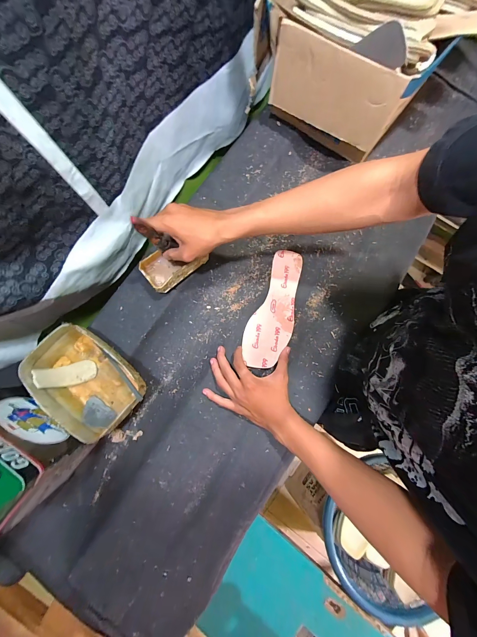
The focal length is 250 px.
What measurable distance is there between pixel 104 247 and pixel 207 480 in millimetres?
582

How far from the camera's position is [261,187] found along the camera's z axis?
0.56m

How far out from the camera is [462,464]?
0.18 metres

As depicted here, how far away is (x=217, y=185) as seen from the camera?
1.764 feet

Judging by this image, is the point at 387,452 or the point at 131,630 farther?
the point at 131,630

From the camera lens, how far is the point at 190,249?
0.39 meters

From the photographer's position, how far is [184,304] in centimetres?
51.0

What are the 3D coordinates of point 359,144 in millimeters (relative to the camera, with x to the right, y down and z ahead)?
(241, -347, 494)

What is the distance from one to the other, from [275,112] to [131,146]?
13.41 inches

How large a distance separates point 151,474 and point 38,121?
1.962 feet

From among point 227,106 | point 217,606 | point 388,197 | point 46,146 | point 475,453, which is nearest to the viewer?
point 475,453

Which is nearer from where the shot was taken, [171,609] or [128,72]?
[171,609]

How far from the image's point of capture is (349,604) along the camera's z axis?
0.64m

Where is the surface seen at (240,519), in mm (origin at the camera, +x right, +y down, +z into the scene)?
(4, 351, 433)

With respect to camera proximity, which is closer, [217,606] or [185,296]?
[185,296]

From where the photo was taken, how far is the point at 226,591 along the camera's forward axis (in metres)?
0.64

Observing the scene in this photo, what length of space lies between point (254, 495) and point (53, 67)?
73.8 cm

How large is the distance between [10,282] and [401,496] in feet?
2.35

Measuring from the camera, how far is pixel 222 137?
837mm

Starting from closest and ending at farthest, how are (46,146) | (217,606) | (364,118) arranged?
1. (46,146)
2. (364,118)
3. (217,606)

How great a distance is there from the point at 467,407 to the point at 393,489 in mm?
190

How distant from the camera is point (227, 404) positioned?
45.0 centimetres

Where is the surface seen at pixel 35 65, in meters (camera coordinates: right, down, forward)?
(-0.274, -0.341, 0.334)
